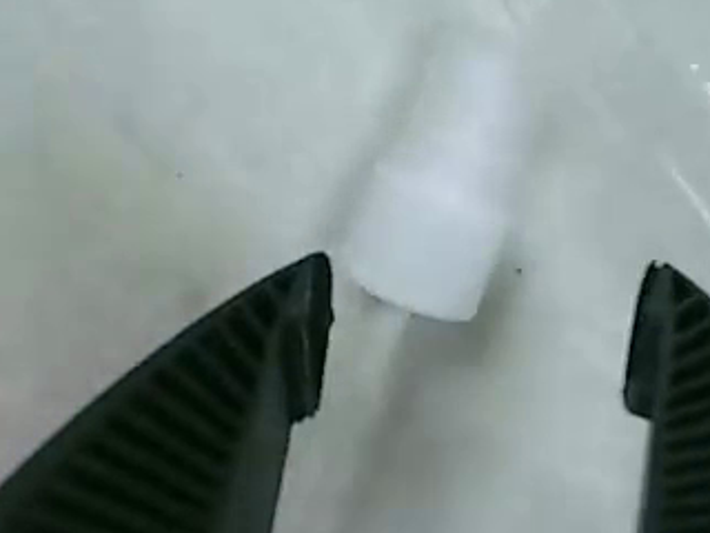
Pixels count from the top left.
### Estimate the distance between the camera and the point at (480, 5). Report lengths in cm. Just the number.
16.0

### Give me the range from the camera to the point at (582, 18). Report lengths in cm. Just the number.
15.5

### Report the depth value at the point at (473, 503). Report lengths in cm. Just the number.
17.4

